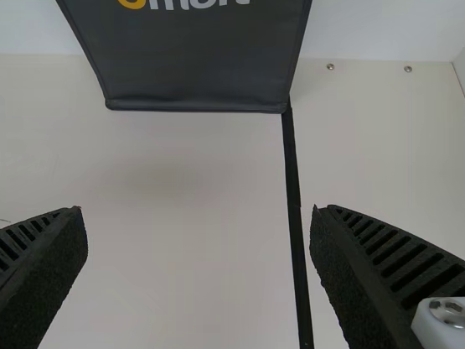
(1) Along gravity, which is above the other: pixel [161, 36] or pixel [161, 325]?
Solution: Pixel [161, 36]
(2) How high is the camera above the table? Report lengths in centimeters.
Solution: 43.2 centimeters
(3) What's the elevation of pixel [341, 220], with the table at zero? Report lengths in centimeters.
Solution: 33.7 centimeters
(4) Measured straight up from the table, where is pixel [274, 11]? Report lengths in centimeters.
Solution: 17.6 centimeters
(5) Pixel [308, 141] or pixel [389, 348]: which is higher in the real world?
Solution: Pixel [389, 348]
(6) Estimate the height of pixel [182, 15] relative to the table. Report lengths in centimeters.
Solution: 17.4 centimeters
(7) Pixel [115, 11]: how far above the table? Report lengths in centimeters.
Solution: 17.9 centimeters
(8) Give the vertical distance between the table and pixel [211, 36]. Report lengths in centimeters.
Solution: 14.3 centimeters
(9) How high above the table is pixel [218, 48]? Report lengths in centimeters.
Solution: 12.2 centimeters
